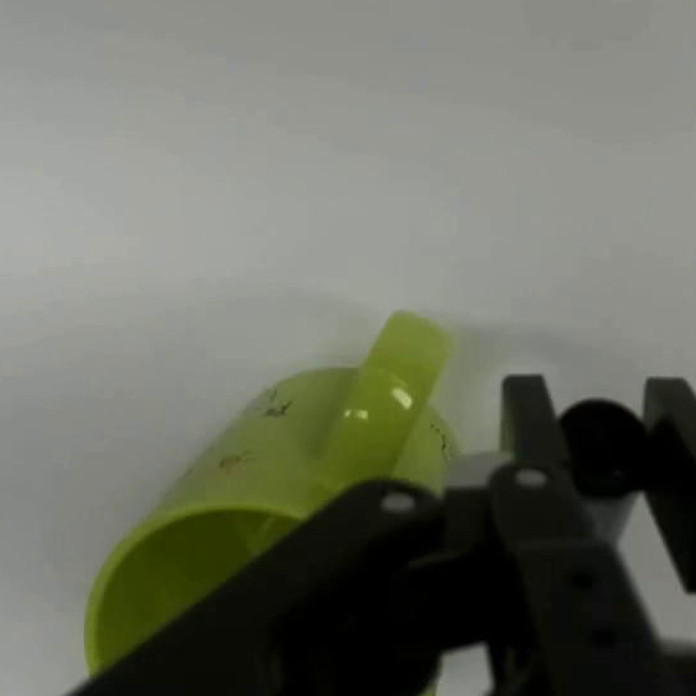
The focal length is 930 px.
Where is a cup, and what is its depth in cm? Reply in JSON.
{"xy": [302, 442], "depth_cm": 23.4}
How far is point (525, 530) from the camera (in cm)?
11.5
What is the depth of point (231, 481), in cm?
21.4
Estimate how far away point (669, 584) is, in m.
0.30
